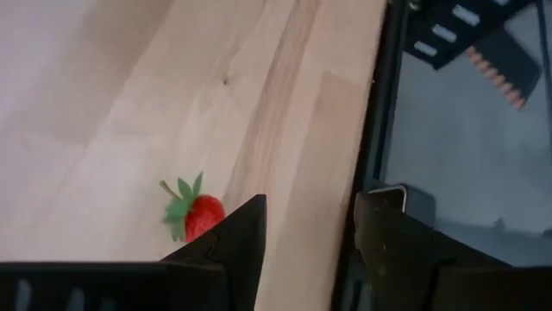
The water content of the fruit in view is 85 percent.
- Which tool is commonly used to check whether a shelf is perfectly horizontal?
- A spirit level is commonly used to check whether a shelf is horizontal.
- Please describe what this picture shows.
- A red strawberry with green leaves lies on a light wooden surface near dark gripper fingers, with a black-edged grey area to the right.
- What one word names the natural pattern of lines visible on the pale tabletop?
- Grain
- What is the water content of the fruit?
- The water content of the fruit is 85 percent.
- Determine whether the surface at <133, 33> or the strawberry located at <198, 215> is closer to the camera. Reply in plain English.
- The strawberry located at <198, 215>, I think.
